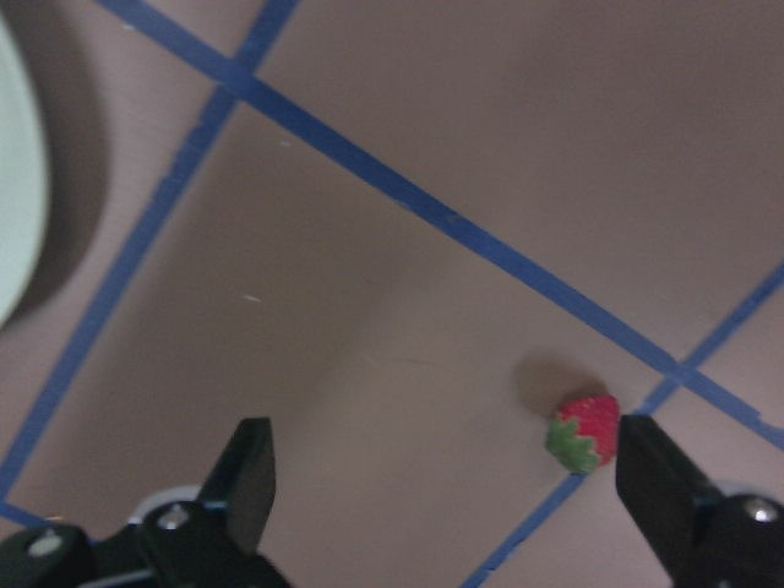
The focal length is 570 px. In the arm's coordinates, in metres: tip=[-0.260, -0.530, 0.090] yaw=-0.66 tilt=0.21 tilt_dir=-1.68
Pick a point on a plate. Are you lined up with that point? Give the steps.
Plate: pixel (22, 153)
Spot straight below the gripper: (407, 298)
Gap right in the picture ≈ -0.137 m
Gap up in the picture ≈ 0.069 m
Picture right, in the arm's axes = (cos(yaw), sin(yaw)) = (cos(-0.66), sin(-0.66)) = (0.790, -0.613)
Picture up, in the arm's axes = (-sin(yaw), cos(yaw)) = (0.613, 0.790)
Move = gap right × picture right + gap up × picture up = -0.137 × (0.790, -0.613) + 0.069 × (0.613, 0.790) = (-0.066, 0.138) m
New position = tip + move = (-0.260, -0.530) + (-0.066, 0.138) = (-0.326, -0.392) m
Length of the move = √((-0.066)² + 0.138²) = 0.153 m
Lined up (within 0.02 m)? 0.153 ≥ 0.02, so no
